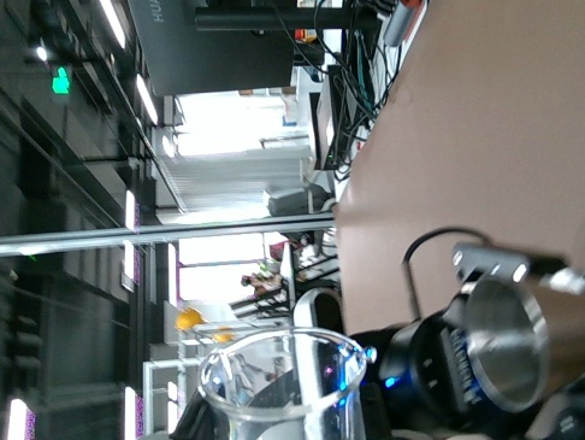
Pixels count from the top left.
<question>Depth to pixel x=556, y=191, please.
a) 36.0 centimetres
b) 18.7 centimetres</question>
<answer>a</answer>
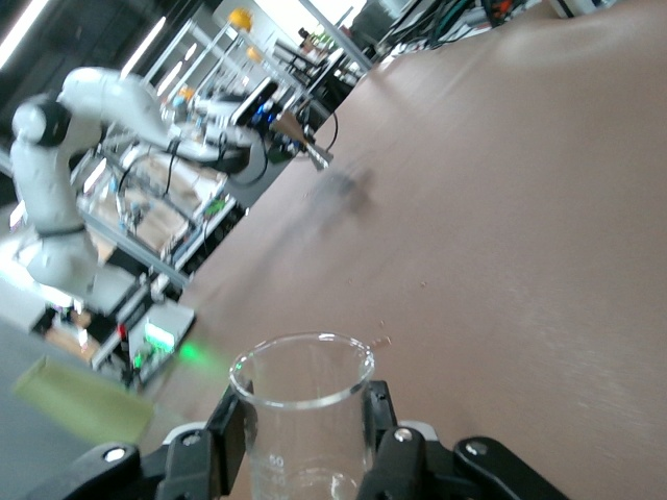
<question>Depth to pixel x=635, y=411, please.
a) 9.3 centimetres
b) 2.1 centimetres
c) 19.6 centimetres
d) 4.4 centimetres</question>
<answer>c</answer>
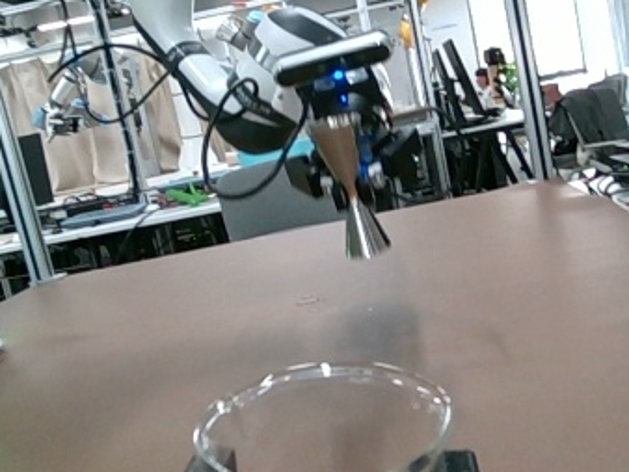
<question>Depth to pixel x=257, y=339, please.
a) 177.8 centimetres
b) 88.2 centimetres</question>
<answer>b</answer>
